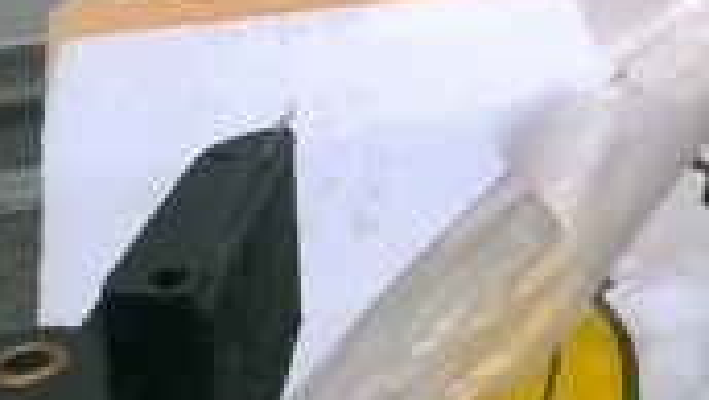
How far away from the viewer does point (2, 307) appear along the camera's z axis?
118.7 cm

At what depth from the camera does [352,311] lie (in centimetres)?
32.2

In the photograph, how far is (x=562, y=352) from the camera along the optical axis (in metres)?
0.30

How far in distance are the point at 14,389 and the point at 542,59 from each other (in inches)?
16.31

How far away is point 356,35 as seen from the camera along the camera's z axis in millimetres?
472

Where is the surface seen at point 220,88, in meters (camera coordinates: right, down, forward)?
(-0.063, -0.054, 0.433)

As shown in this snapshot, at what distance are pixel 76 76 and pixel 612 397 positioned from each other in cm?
29.5

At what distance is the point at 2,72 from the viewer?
1.54 metres

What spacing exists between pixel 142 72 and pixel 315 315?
186 millimetres

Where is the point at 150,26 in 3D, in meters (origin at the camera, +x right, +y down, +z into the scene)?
(-0.114, -0.098, 0.512)

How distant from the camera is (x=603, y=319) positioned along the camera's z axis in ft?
1.01

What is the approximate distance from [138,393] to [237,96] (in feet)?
1.20

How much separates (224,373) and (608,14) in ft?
1.49

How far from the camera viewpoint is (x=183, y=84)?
0.44 meters

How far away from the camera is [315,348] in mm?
309

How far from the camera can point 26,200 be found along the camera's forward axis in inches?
52.34

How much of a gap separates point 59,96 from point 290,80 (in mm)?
108

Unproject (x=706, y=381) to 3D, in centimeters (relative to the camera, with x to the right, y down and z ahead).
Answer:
(11.6, 6.0, 28.9)
